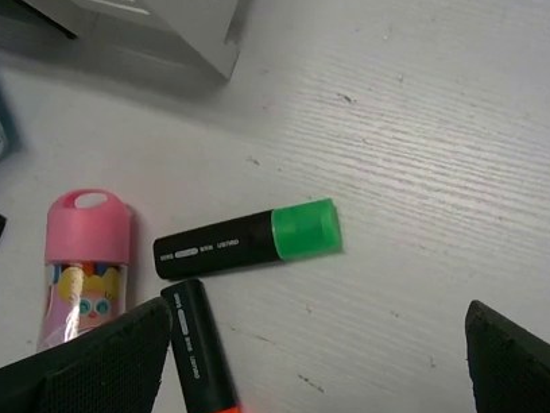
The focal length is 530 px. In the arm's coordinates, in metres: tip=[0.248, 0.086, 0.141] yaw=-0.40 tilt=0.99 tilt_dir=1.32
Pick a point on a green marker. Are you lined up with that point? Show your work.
Green marker: pixel (247, 239)
Going straight down, the gripper lands at: (380, 307)
Offset right in the image ≈ -0.068 m
Offset up in the image ≈ 0.035 m
Image right, in the arm's axes = (cos(yaw), sin(yaw)) = (cos(-0.40), sin(-0.40)) = (0.921, -0.389)
Image up, in the arm's axes = (-sin(yaw), cos(yaw)) = (0.389, 0.921)
Move = offset right × image right + offset up × image up = -0.068 × (0.921, -0.389) + 0.035 × (0.389, 0.921) = (-0.049, 0.059) m
Target = tip + move = (0.248, 0.086) + (-0.049, 0.059) = (0.199, 0.145) m
Distance to move = √((-0.049)² + 0.059²) = 0.077 m
Lined up (within 0.02 m)? 0.077 ≥ 0.02, so no
